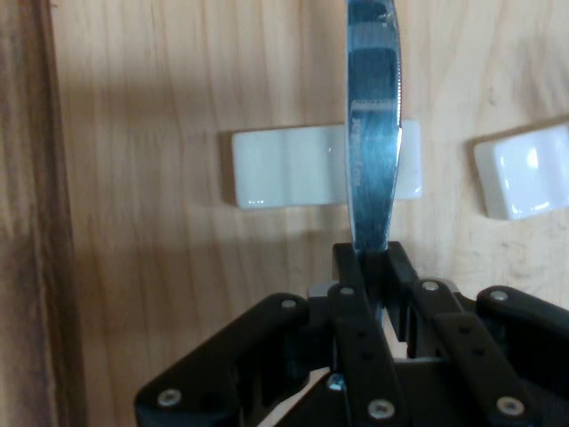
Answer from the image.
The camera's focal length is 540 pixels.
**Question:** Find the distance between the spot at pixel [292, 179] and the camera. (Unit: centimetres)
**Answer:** Approximately 20.9cm.

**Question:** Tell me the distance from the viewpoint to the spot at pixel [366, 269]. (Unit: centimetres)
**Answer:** Its depth is about 19.1cm.

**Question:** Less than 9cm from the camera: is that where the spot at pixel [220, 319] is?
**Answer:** no

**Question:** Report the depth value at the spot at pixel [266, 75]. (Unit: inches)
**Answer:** Its depth is about 8.8in.

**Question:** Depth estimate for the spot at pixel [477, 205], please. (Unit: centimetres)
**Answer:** That's 22.0cm.

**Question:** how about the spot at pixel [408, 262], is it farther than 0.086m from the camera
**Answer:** yes

